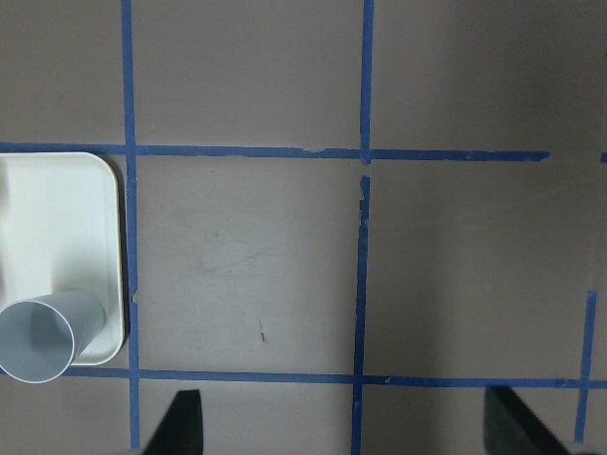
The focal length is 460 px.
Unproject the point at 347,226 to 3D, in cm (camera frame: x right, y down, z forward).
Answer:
(4.5, -0.1, 47.8)

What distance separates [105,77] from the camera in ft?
1.538

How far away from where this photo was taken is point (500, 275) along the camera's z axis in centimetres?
48.0

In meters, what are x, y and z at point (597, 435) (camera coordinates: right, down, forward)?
(0.319, 0.226, 0.494)

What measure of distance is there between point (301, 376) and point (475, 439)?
0.664ft

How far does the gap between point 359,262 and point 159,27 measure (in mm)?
312

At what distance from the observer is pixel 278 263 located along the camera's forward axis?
484 millimetres

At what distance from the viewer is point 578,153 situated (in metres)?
0.465

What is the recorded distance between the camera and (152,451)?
0.112 metres

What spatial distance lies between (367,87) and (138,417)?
43.0 centimetres

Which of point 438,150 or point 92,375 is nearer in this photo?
point 438,150

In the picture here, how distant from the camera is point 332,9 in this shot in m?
0.457

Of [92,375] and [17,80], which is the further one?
[92,375]

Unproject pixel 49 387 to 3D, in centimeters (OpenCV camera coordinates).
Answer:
(-27.8, 17.6, 50.4)

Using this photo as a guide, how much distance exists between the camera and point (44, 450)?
51.2 centimetres

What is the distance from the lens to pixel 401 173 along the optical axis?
1.546 ft

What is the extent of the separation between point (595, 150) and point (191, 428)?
485 mm

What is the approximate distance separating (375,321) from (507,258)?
15.2 cm

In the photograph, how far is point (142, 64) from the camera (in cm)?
46.7

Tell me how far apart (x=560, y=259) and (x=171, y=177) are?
41.2 cm

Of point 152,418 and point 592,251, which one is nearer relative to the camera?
point 592,251
